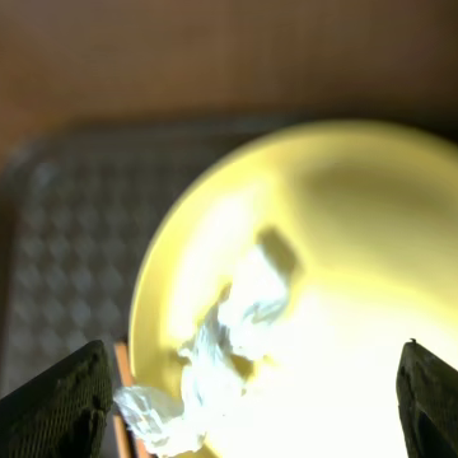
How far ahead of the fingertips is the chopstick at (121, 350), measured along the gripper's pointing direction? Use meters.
0.102 m

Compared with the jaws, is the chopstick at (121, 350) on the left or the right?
left

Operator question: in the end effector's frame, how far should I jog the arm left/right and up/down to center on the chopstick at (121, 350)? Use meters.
0.069 m to the left and 0.081 m down

